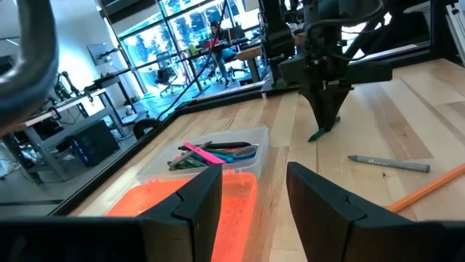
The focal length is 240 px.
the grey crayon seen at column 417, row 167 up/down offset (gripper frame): 2.8 in down
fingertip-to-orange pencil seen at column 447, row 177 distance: 10.0 in
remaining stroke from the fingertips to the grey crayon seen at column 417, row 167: 5.6 in
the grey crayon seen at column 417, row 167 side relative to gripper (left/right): right
